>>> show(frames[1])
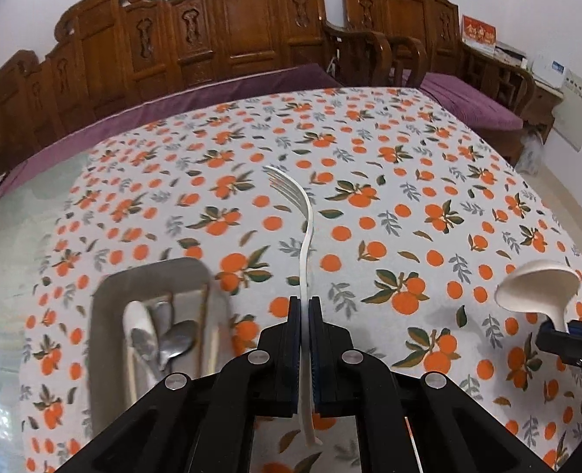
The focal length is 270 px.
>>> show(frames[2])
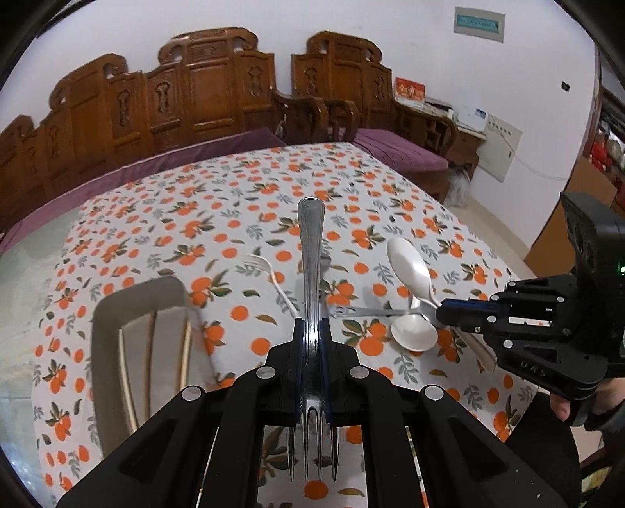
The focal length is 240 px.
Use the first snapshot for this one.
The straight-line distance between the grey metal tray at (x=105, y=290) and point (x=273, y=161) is 0.280 m.
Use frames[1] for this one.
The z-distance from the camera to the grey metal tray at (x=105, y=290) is 0.202 m.
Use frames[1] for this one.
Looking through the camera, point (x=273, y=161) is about 0.379 m away.
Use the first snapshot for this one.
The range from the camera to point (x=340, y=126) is 0.442 m.
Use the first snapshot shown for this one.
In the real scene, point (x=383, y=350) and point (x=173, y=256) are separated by 0.238 m, point to point.
